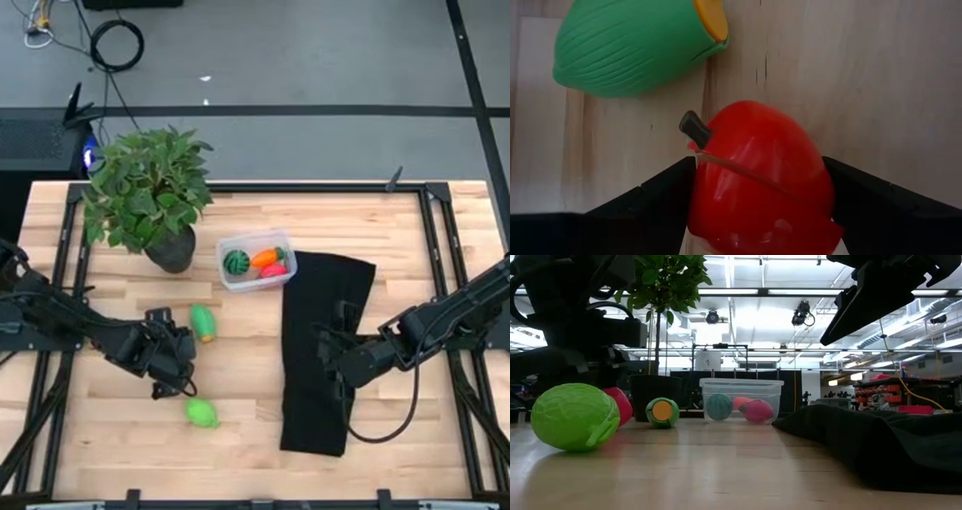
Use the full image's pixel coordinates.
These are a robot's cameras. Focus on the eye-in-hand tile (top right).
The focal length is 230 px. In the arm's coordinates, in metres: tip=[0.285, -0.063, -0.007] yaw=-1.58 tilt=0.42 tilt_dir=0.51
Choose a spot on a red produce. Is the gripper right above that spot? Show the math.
Red produce: at (761, 188)
Where the gripper would land: (758, 169)
Error right in the image ≈ 0.006 m
Error up in the image ≈ 0.000 m
Image right, in the arm's axes = (cos(yaw), sin(yaw)) = (cos(-1.58), sin(-1.58)) = (-0.009, -1.000)
Image up, in the arm's axes = (-sin(yaw), cos(yaw)) = (1.000, -0.009)
Move = error right × image right + error up × image up = 0.006 × (-0.009, -1.000) + 0.000 × (1.000, -0.009) = (0.000, -0.006) m
Goal = tip + move = (0.285, -0.063) + (0.000, -0.006) = (0.285, -0.069) m
Distance to move = √(0.000² + (-0.006)²) = 0.006 m
Lined up (within 0.02 m)? 0.006 < 0.02, so yes
